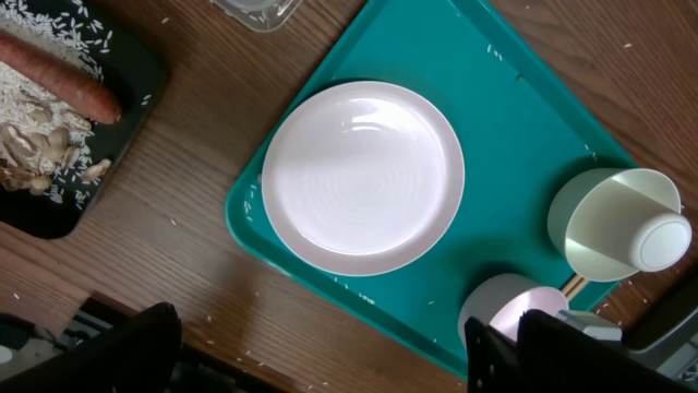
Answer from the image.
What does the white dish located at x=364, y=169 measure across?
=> Around 191 mm.
